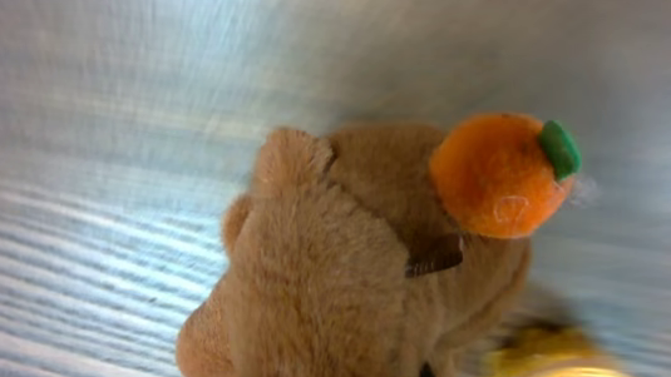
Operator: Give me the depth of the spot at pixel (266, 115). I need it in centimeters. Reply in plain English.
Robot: From the lens, the spot at pixel (266, 115) is about 13.3 centimeters away.
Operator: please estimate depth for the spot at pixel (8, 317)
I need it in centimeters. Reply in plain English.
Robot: The z-distance from the camera to the spot at pixel (8, 317) is 16.2 centimeters.
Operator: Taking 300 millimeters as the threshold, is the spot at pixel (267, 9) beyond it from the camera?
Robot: no
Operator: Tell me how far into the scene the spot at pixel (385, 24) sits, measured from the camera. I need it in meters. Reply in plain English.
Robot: The spot at pixel (385, 24) is at a depth of 0.124 meters.
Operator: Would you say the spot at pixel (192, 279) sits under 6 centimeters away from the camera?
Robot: no
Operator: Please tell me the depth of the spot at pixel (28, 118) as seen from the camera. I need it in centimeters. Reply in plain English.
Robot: The z-distance from the camera to the spot at pixel (28, 118) is 13.7 centimeters.
